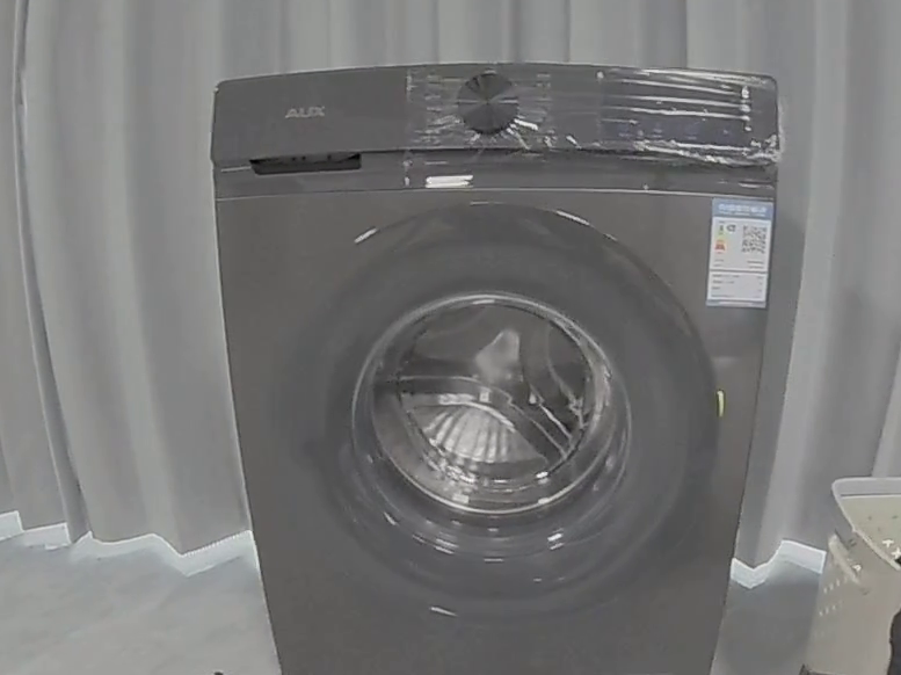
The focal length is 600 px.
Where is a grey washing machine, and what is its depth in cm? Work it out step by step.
Position in the image: (496, 287)
Opposite edges: (233, 395), (756, 395)
Size in the image = 756 - 233 = 523 px
Physical size ≈ 58.9 cm
Depth = focal length · physical size / size in the image = 600 · 58.9 / 523 = 67.6 cm
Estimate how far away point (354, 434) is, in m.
0.674
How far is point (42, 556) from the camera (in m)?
1.154
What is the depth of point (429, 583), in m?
0.715
